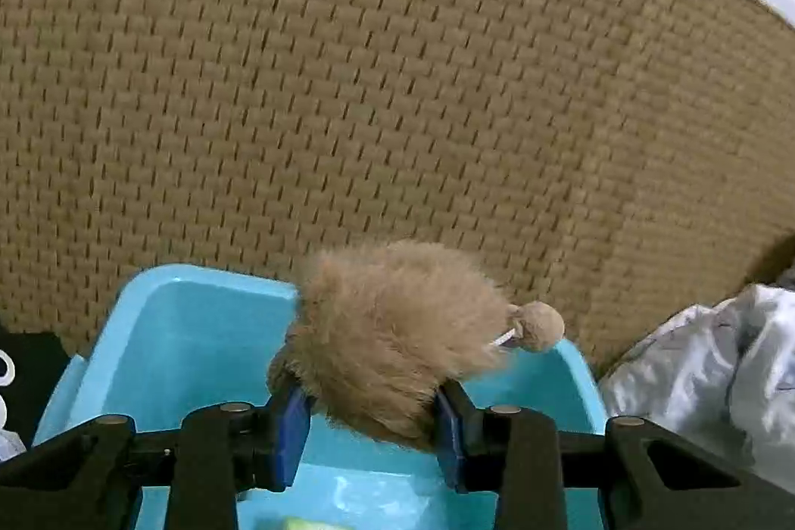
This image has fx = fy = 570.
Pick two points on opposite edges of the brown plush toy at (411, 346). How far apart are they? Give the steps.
Actual span ≈ 5.2 cm
Edge pixels: (368, 435), (458, 251)
Span in the image = sqrt((458 - 368)^2 + (435 - 251)^2) = 205 px
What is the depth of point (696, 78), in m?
0.362
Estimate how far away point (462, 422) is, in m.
0.105
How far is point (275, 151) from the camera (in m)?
0.355
